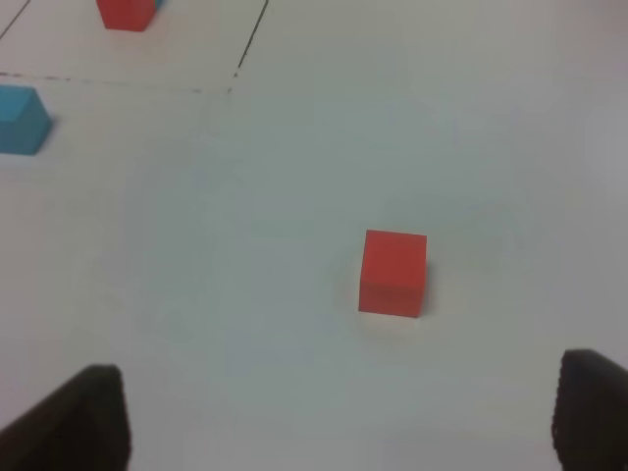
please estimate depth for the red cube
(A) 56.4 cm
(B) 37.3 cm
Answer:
B
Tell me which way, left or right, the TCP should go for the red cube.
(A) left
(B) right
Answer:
B
